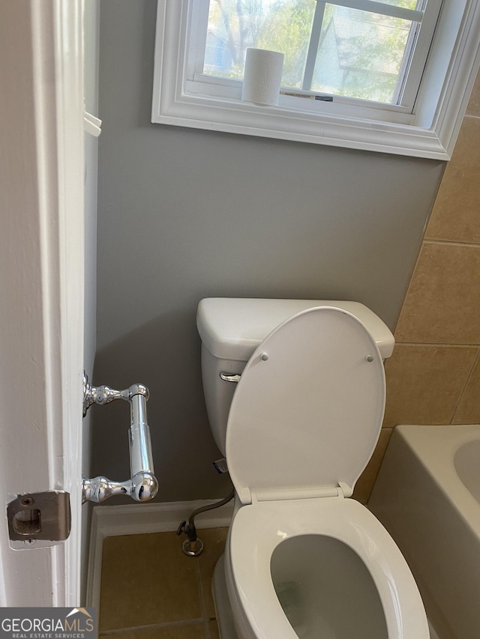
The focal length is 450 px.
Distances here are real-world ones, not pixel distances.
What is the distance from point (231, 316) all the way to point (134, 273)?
27cm

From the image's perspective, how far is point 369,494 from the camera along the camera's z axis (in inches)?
64.0

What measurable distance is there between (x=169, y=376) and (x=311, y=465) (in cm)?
45

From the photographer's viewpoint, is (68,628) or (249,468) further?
(249,468)

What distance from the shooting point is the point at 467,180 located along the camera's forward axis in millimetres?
1177

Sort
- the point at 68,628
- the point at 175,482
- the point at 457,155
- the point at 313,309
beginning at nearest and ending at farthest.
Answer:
the point at 68,628, the point at 313,309, the point at 457,155, the point at 175,482

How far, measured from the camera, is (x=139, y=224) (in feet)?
3.51

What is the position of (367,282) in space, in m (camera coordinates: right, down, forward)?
(0.36, -0.10, 1.27)

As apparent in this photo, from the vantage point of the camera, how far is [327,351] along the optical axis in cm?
103

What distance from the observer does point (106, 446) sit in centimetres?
131

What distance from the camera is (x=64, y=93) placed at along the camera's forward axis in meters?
0.27

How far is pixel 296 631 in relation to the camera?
1.13m

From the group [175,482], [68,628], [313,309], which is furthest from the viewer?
[175,482]

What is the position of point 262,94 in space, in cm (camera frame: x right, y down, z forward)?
(5, -52, 103)

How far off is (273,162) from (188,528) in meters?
1.13

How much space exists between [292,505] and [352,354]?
0.41 metres

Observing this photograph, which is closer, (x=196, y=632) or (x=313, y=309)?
(x=313, y=309)

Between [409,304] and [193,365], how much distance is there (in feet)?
2.14

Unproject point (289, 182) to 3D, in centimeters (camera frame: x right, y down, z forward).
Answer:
(12, -34, 110)

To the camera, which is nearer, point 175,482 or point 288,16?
point 288,16

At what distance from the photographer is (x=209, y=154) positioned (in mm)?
1036

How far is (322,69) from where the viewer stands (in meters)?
1.17

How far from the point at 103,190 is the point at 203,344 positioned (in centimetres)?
43
